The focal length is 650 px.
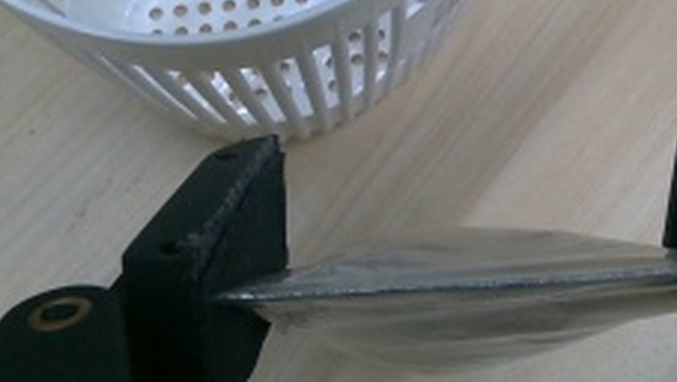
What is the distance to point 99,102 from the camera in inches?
9.03

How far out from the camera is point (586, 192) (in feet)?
0.697

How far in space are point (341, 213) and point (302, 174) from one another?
0.061ft

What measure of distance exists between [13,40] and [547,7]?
189 mm

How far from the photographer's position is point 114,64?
5.67 inches

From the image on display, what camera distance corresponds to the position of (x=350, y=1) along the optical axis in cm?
12.1

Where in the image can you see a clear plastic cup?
(469, 299)

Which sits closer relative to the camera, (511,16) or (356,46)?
(356,46)

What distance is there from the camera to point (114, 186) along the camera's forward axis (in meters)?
0.224

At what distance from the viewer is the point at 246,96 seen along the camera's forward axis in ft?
0.513

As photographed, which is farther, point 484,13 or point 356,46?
point 484,13

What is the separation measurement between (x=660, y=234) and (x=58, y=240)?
0.198 m

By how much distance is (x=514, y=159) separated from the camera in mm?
216

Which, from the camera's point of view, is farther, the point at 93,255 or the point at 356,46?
the point at 93,255

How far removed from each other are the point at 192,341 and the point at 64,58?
18.9 centimetres

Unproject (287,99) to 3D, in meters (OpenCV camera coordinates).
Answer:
(-0.013, -0.024, 0.169)

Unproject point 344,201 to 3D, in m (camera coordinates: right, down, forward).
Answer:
(0.003, 0.003, 0.218)

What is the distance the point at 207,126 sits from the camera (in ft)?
0.674
